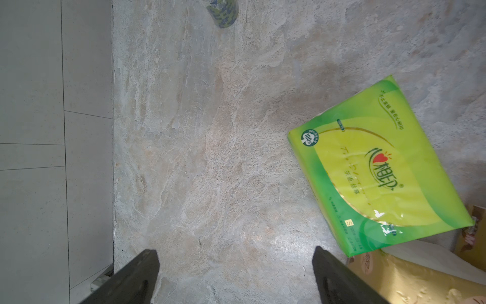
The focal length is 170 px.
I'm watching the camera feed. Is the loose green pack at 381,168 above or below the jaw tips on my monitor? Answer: Above.
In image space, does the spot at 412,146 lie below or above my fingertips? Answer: Above.
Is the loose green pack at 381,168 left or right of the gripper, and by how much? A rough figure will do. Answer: 12 cm right.
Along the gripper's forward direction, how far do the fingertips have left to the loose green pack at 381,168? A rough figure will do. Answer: About 6 cm.
